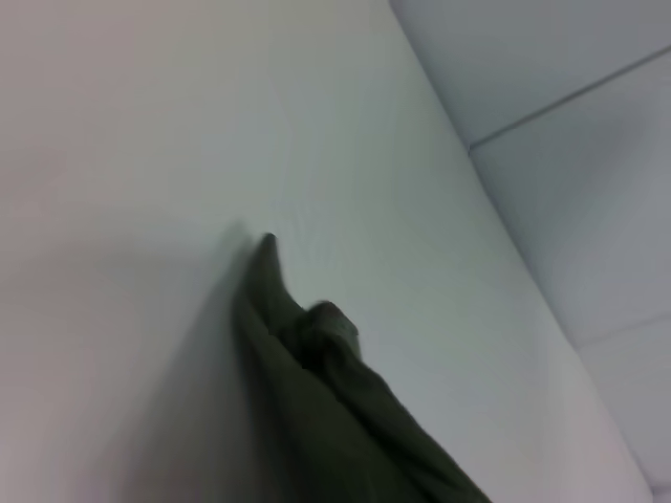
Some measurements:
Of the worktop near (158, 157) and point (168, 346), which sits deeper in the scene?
The worktop near (158, 157) is more distant.
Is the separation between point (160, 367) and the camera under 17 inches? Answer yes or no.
yes
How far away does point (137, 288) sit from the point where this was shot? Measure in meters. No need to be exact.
About 0.25 meters.
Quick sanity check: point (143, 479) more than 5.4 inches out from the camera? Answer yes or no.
yes
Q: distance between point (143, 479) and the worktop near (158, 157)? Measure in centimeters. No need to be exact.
My estimate is 15 centimeters.
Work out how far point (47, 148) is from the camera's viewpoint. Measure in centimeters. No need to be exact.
It's roughly 24 centimeters from the lens.
